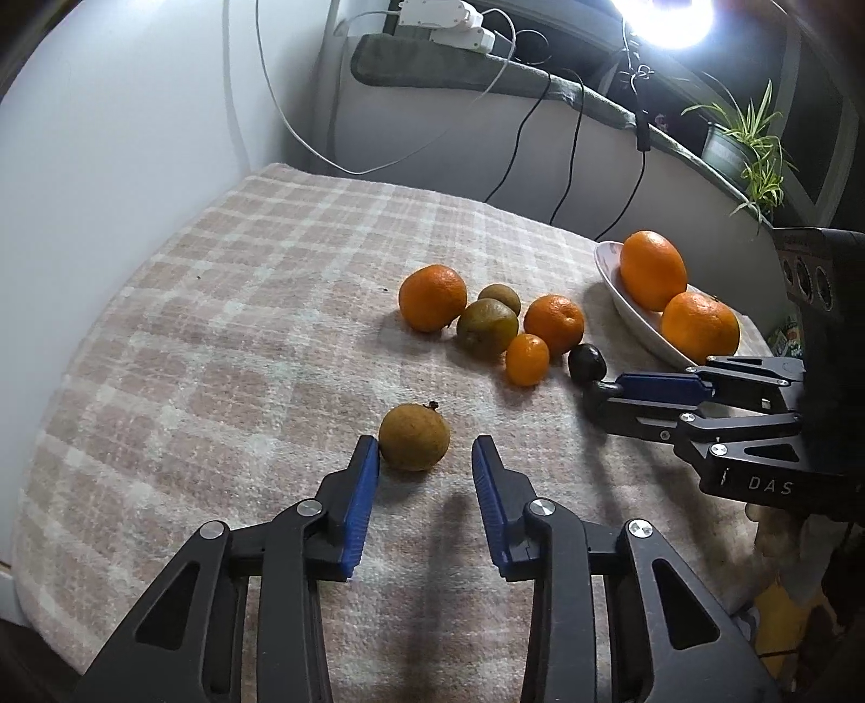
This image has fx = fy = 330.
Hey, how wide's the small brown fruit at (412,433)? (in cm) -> Roughly 2.7 cm.
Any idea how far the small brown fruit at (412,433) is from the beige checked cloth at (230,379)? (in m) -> Roughly 0.091 m.
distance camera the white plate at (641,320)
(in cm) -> It's roughly 19.3 cm from the lens.
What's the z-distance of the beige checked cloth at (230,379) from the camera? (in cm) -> That's 13.6 cm.
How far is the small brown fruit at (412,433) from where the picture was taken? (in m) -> 0.118 m from the camera.
